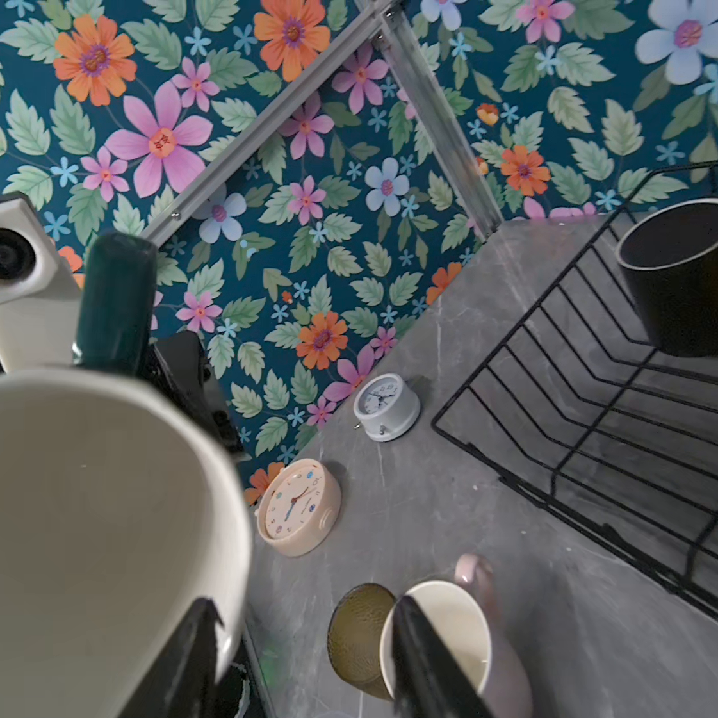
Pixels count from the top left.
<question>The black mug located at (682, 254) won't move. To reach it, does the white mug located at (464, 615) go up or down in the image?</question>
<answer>Up</answer>
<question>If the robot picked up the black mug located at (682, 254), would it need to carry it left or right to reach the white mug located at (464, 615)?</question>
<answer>Left</answer>
